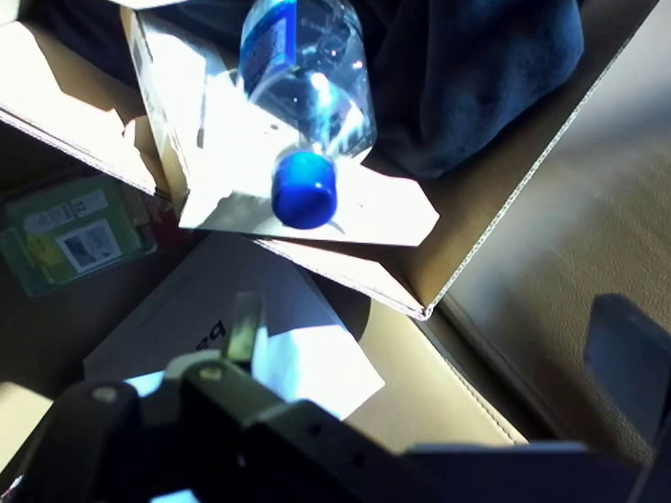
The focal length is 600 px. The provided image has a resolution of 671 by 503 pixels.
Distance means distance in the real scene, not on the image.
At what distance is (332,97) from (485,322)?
0.168 meters

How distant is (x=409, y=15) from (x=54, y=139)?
0.649 ft

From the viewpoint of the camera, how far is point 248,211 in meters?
0.314

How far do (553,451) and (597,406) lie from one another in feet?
0.778

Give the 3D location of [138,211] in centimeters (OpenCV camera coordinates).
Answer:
(-18.3, -3.8, 55.3)

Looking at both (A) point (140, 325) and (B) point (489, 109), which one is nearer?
(B) point (489, 109)

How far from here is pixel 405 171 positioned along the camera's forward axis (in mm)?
388

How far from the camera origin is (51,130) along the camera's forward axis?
0.975ft

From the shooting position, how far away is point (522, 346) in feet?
1.151

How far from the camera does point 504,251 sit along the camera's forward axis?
37.9 cm

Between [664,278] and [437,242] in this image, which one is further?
[437,242]

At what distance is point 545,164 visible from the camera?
1.240ft

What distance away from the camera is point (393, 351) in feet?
1.271

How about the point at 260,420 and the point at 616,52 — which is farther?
the point at 616,52

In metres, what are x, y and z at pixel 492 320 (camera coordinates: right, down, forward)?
(0.097, 0.043, 0.373)

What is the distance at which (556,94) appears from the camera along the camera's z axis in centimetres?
34.3

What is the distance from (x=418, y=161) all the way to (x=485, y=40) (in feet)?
0.290

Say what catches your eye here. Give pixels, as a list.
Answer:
- clear water bottle [319, 89]
